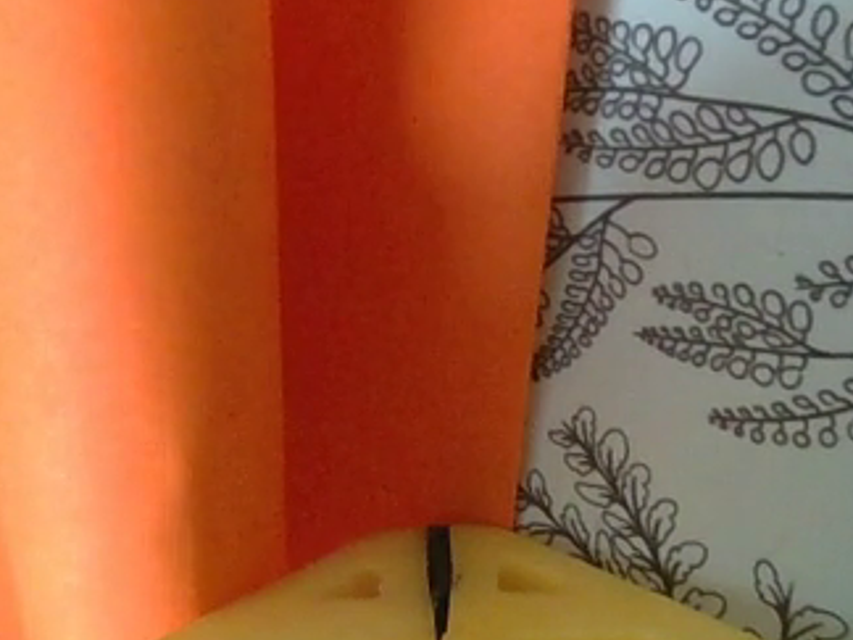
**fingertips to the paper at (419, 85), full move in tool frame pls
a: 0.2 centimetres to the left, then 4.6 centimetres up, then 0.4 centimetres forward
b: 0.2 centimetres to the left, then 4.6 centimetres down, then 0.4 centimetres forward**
a

